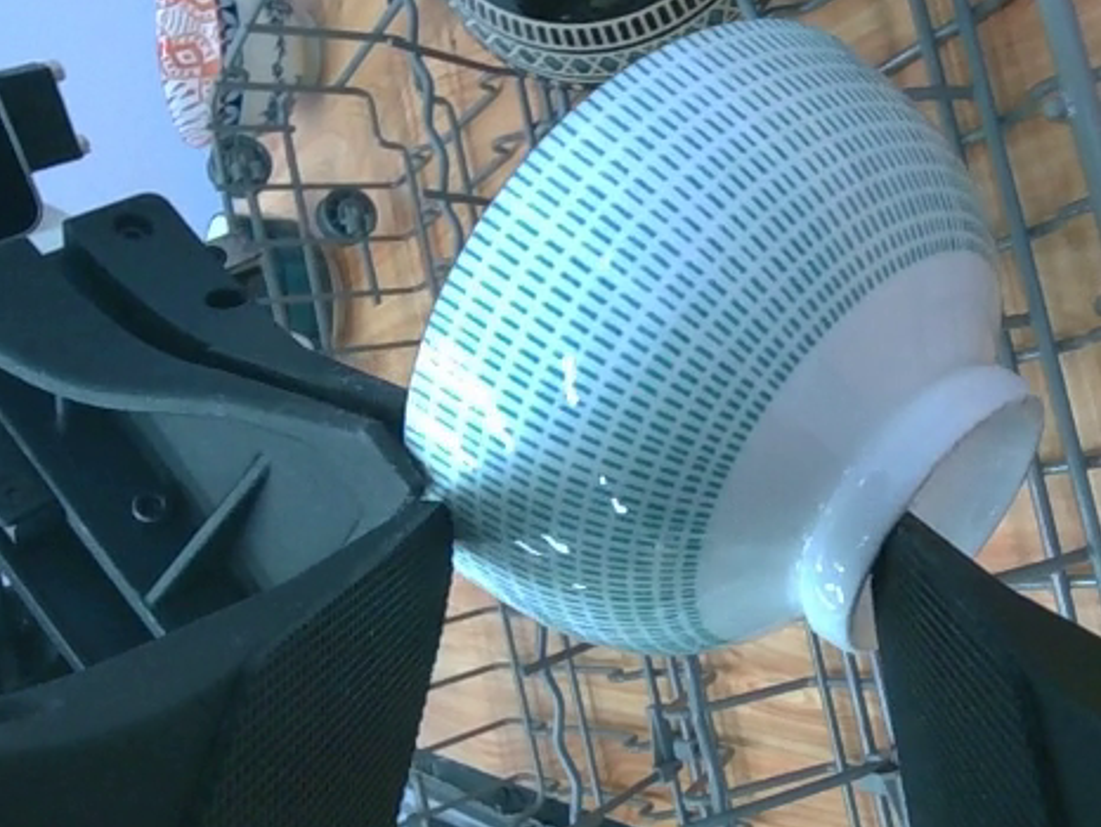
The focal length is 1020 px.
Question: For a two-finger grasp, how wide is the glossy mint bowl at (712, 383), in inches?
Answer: 3.6

